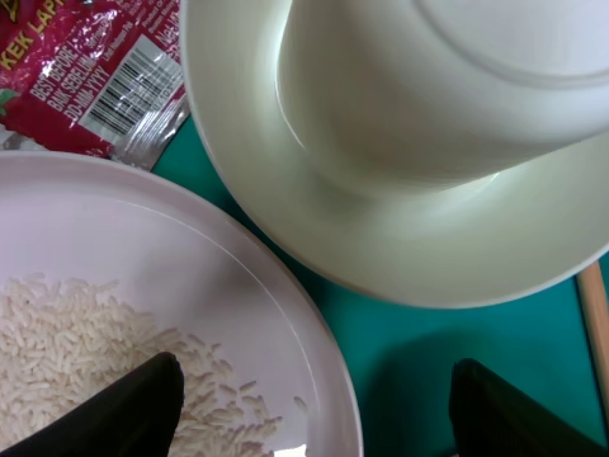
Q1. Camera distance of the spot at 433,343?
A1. 5.7in.

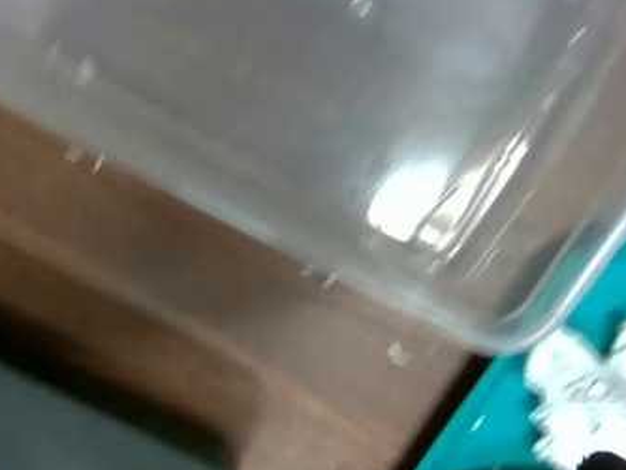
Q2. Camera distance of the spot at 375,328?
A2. 11.5in.

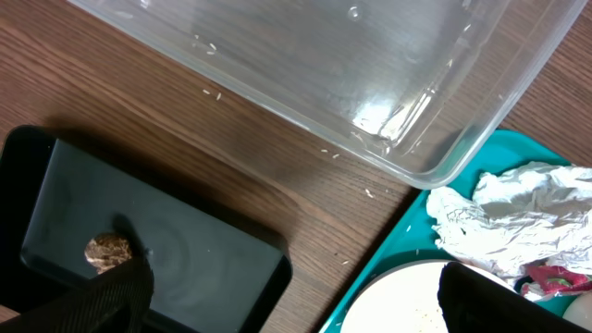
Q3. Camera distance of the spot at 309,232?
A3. 11.9in.

